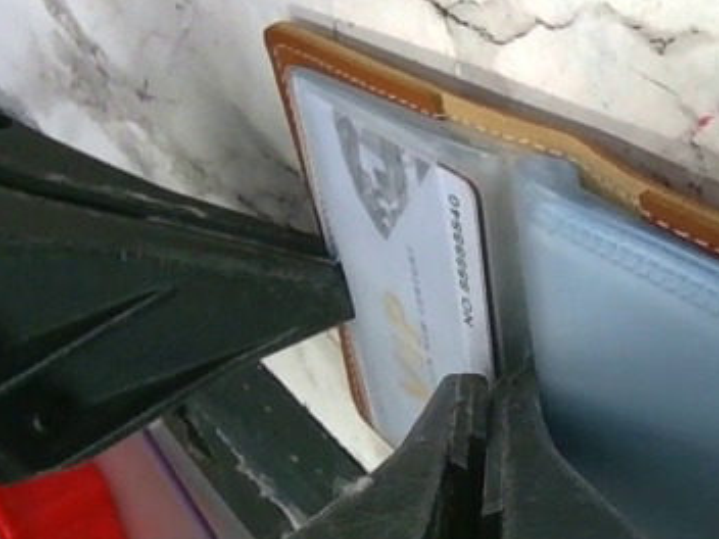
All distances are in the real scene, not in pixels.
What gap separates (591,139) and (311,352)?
0.473ft

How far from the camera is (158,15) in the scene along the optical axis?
9.64 inches

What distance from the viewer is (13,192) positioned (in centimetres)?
18.0

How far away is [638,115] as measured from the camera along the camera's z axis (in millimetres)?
112

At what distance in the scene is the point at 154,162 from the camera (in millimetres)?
301

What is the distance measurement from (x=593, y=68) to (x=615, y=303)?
0.032 m

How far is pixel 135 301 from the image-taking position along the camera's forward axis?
18.4 centimetres

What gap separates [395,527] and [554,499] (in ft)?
0.055

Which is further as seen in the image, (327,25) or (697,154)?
(327,25)

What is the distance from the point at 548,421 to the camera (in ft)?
0.462

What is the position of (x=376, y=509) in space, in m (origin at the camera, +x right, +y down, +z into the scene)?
(0.002, 0.024, 0.089)

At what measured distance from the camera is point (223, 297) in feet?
0.609

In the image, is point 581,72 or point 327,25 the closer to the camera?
point 581,72

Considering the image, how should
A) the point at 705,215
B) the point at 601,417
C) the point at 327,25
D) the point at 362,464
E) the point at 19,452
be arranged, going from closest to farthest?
1. the point at 705,215
2. the point at 601,417
3. the point at 327,25
4. the point at 19,452
5. the point at 362,464

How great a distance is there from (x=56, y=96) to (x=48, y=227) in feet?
0.725

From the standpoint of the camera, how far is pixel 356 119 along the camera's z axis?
155mm

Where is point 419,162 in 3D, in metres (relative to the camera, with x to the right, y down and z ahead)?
(0.010, -0.017, 0.141)

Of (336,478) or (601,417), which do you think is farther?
(336,478)

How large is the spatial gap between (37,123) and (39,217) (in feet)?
0.880

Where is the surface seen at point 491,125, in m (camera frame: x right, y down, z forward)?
(0.020, -0.022, 0.135)

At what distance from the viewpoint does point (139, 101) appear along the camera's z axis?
0.945 feet

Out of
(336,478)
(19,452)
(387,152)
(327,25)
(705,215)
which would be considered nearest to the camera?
(705,215)

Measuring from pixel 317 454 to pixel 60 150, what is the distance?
0.442 ft
